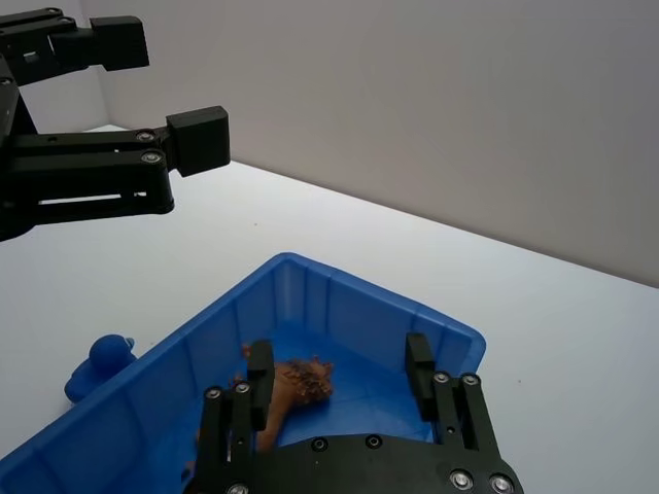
Q1. Check: point column 385, row 235 nearer than 300 mm to camera? Format: JSON
A1. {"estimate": false}

Q2. I want to know how far point column 184, row 390 is from point column 386, row 199. Give it in mm. Format: JSON
A2. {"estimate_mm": 377}

Q3. Who's closer to the camera, point column 290, row 368 or point column 386, row 199? Format: JSON
A3. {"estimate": "point column 290, row 368"}

Q4. For this image, determine the depth of point column 438, row 39. Give it in mm. Format: JSON
A4. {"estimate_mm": 443}

Q5. how far point column 290, row 368 from point column 438, row 39
Give it in mm. Format: JSON
A5. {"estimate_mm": 380}

Q6. Which one's nearer, point column 184, row 390 or point column 97, row 33? Format: JSON
A6. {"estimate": "point column 97, row 33"}

Q7. Need depth of point column 534, row 246 from the camera. Give it in mm. Format: JSON
A7. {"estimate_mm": 498}

